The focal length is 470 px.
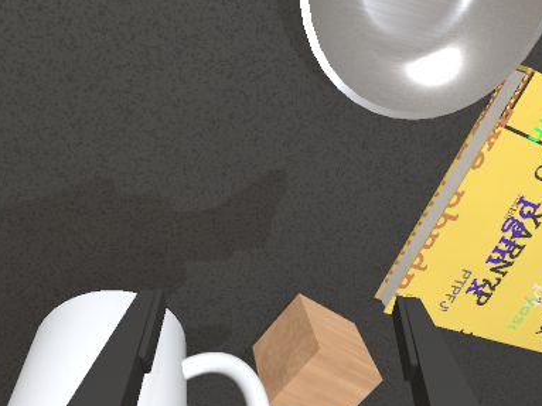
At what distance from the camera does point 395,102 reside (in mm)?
194

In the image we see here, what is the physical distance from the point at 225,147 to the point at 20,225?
0.098 meters

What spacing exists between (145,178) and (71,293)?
71mm

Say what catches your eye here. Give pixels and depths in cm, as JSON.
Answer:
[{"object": "book", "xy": [535, 229], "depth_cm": 24.8}, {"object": "mug", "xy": [159, 399], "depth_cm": 19.0}, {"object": "bowl", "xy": [426, 9], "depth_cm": 19.7}, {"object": "cube", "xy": [314, 365], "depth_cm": 22.2}]

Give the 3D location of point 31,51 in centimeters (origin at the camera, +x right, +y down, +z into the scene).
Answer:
(-9.3, -5.9, 18.2)

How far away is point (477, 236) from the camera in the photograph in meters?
0.243

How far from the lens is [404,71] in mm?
202

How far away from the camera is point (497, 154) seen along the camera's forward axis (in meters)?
0.223

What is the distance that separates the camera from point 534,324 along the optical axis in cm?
28.0

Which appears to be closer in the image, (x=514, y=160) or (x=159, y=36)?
(x=159, y=36)

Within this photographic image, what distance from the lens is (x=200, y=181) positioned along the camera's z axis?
0.713 feet

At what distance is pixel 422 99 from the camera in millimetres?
198

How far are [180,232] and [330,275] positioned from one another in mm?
85

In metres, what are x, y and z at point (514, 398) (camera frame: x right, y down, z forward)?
(0.172, 0.138, 0.331)

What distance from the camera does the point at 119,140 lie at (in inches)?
7.98

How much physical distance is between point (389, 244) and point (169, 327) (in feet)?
0.403
